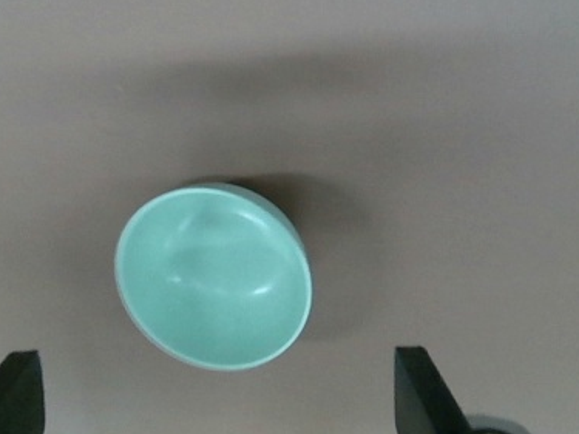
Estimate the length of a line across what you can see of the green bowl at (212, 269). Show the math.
Real size ≈ 13.2 cm
Opposite edges: (116, 277), (309, 277)
Apparent size = 309 - 116 = 193 px
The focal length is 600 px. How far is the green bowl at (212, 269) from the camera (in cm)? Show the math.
Depth = focal length * real size / apparent size = 600 * 13.2 / 193 = 41.0 cm
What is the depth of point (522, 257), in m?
0.397
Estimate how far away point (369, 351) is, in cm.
44.4
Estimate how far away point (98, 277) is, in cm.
48.0
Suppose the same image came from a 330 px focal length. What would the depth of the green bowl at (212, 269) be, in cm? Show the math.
Depth = focal length * real size / apparent size = 330 * 13.2 / 193 = 22.6 cm
